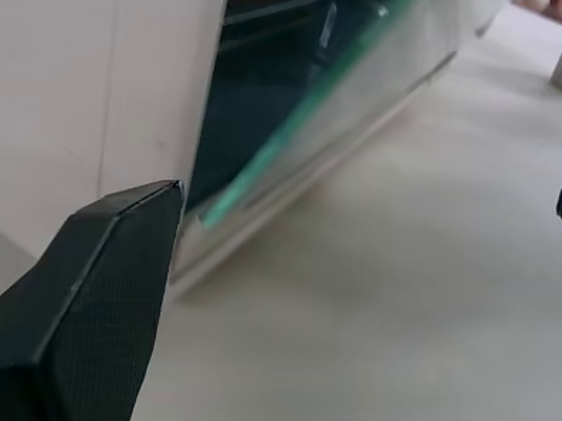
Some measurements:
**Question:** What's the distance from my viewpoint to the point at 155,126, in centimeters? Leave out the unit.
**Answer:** 13.8

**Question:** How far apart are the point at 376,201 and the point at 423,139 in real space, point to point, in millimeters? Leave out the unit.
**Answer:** 87

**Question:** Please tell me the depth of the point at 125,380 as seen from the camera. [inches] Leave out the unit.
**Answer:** 3.1

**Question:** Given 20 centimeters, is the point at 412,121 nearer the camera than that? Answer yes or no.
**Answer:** No.

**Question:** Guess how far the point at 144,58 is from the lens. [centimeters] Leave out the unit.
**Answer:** 12.9

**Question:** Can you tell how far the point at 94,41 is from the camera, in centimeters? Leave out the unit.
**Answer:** 13.5

